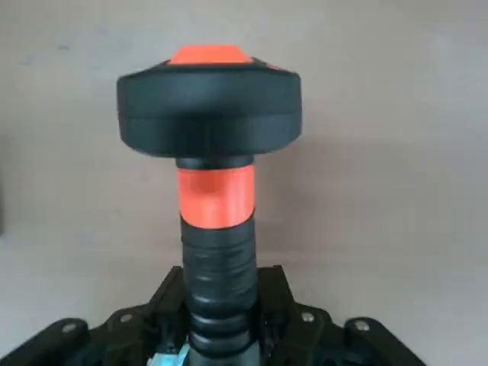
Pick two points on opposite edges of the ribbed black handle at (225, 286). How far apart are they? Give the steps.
Actual size: about 2.6 cm
Endpoints: (186, 289), (256, 285)
Size in the image = sqrt((256 - 186)^2 + (289 - 285)^2) = 70 px
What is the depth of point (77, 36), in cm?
26.3
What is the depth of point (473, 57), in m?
0.271
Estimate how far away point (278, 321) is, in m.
0.105
